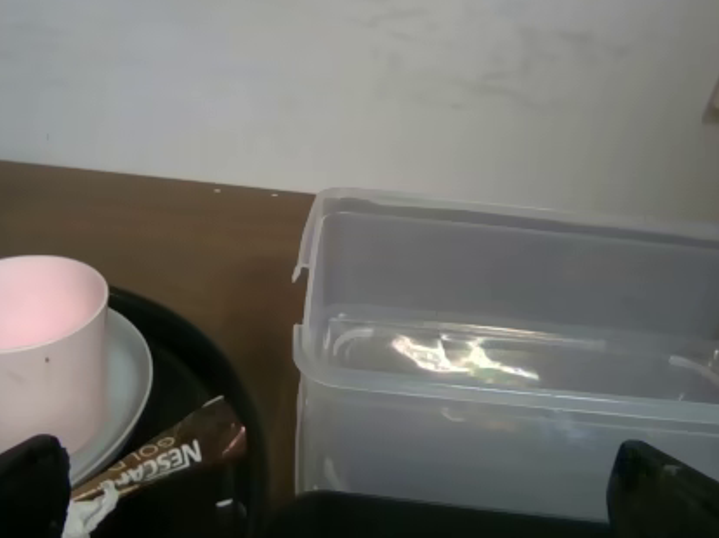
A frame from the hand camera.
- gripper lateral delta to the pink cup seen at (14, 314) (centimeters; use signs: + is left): 15.9
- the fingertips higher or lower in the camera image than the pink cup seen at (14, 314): lower
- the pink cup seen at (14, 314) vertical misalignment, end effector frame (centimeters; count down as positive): 6.8
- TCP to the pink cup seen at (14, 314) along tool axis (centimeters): 16.7
